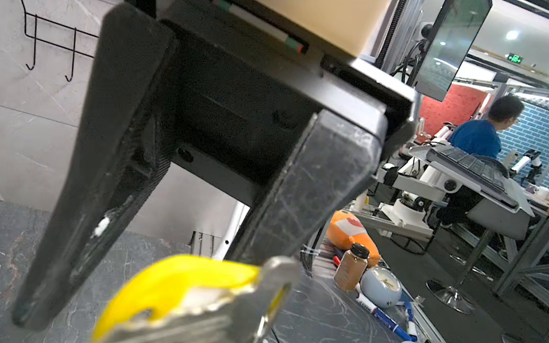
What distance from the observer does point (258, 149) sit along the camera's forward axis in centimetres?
11.3

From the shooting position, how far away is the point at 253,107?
0.097 metres

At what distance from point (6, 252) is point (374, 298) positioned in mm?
760

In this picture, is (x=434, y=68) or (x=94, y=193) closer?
(x=94, y=193)

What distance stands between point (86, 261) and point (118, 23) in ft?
0.191

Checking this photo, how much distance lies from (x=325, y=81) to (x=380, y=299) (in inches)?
29.43

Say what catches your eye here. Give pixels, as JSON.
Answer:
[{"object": "keyring", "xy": [173, 333]}, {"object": "yellow key", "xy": [168, 297]}]

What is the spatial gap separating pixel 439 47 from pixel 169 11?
1.972 feet

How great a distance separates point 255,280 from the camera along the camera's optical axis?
0.070m

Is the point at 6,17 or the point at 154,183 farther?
the point at 6,17

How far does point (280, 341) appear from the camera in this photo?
56.2cm

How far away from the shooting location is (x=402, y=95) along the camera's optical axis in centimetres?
10.0

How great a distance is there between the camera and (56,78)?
0.610 meters

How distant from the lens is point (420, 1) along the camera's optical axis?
65.4cm

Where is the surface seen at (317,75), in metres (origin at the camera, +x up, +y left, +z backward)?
(0.025, -0.011, -0.090)

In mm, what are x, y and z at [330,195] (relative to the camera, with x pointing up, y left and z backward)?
(-6, -13, -79)

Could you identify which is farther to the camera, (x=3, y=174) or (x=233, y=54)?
(x=3, y=174)

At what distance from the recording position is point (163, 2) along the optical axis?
0.091 m
